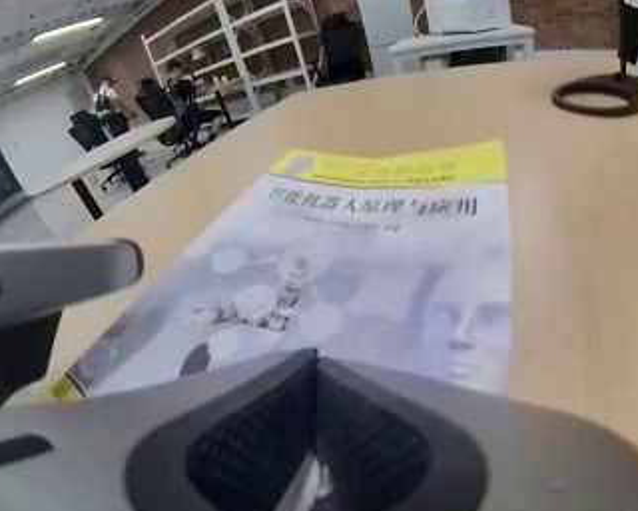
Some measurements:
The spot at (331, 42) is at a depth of 9.7 feet.
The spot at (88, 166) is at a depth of 4.1 feet.
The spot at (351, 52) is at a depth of 9.6 feet.
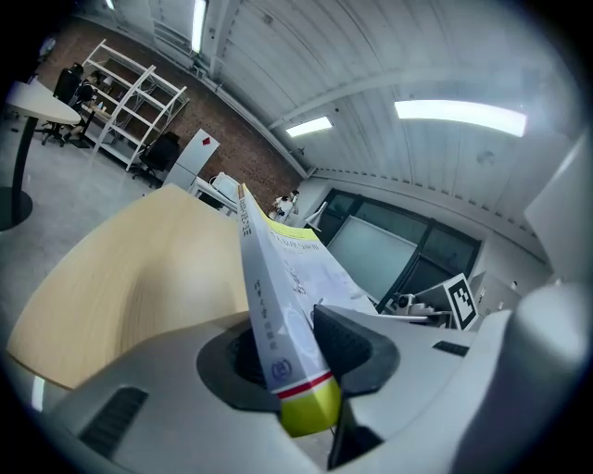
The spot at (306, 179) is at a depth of 14.0 feet.
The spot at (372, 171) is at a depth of 8.2 feet.
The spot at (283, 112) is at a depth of 7.8 feet.
